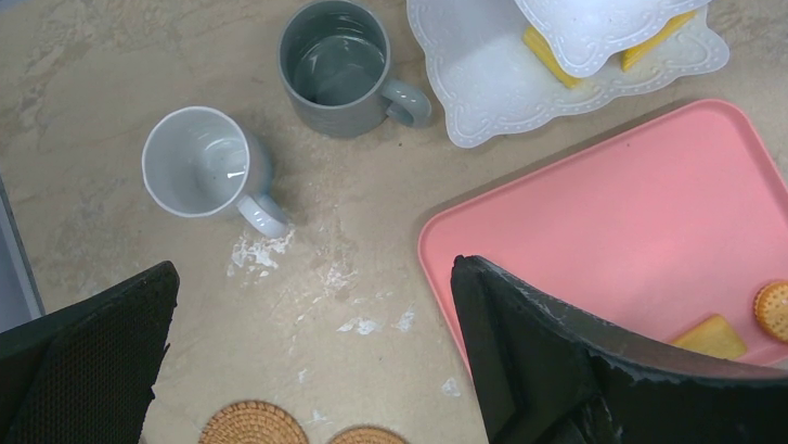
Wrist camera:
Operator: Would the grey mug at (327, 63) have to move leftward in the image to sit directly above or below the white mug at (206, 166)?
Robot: yes
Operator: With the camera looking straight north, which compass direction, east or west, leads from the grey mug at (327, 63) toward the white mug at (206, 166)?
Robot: west
